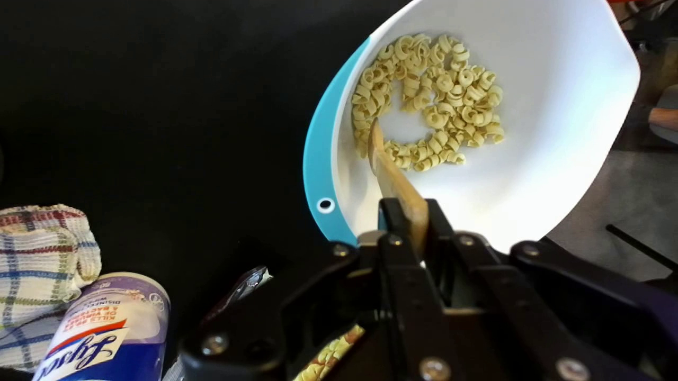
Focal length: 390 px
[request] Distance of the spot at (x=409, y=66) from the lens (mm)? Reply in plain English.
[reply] Approximately 440 mm.
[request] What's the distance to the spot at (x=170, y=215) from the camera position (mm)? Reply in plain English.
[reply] Roughly 452 mm.
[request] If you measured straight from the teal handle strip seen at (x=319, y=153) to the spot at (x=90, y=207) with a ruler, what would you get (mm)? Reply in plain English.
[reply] Looks like 284 mm.
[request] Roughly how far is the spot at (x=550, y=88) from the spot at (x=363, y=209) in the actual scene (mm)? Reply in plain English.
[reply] About 241 mm, straight-line.
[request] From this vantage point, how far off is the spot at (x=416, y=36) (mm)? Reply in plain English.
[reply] About 429 mm from the camera.
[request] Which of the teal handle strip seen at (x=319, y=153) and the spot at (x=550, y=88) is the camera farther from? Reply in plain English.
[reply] The more distant is the spot at (x=550, y=88).
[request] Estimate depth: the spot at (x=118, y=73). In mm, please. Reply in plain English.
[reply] Depth: 381 mm.
